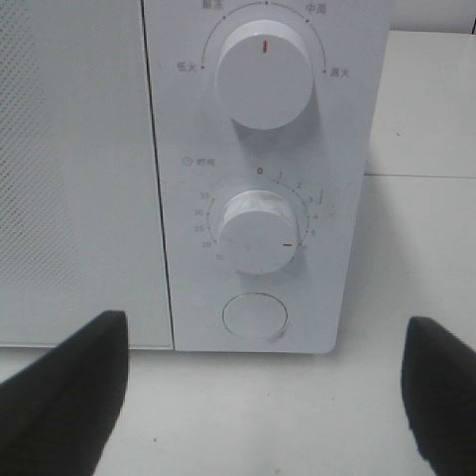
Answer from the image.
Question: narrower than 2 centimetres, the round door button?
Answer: no

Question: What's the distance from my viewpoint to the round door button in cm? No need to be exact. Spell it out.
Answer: twenty-seven centimetres

